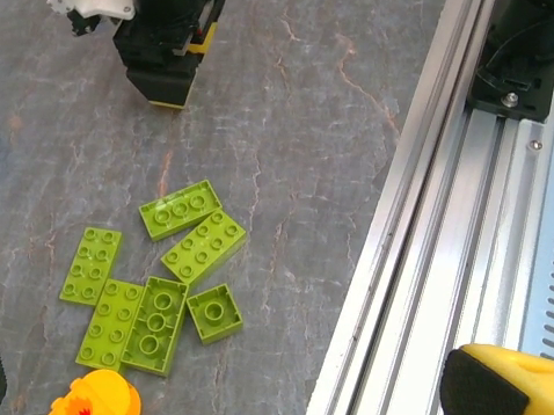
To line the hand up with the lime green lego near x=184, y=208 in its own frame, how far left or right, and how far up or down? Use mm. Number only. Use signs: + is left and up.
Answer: 33, -107
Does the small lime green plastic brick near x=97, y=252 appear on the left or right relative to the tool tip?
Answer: left
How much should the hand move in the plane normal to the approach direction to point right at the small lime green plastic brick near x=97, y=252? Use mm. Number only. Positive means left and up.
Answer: 100, -127
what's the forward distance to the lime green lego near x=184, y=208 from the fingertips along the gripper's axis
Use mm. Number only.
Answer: 275
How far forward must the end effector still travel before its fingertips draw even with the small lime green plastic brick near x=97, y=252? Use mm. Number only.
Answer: 236
